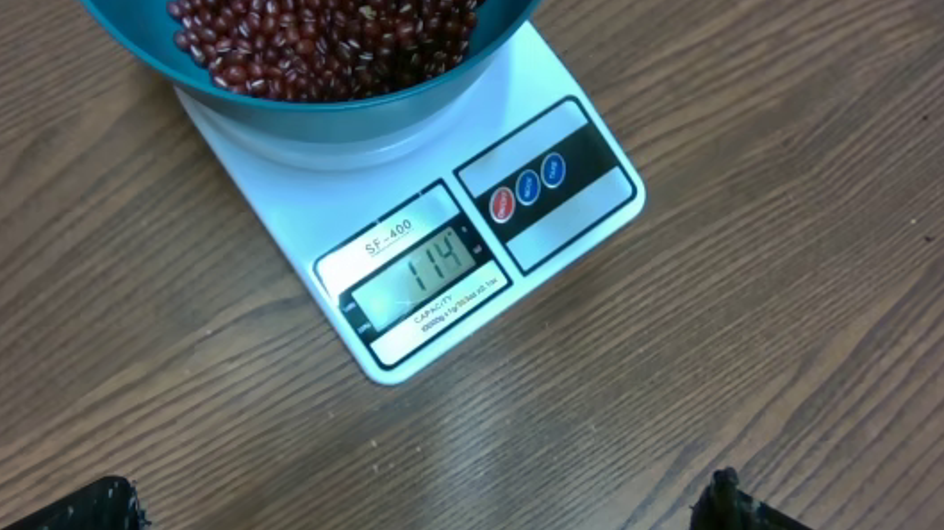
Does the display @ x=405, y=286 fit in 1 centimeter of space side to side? no
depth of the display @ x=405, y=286 24.6 centimeters
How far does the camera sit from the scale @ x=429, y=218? 24.8 centimeters
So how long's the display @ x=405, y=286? 5.1 centimeters
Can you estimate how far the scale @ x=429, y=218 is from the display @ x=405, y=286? 3.1 centimeters
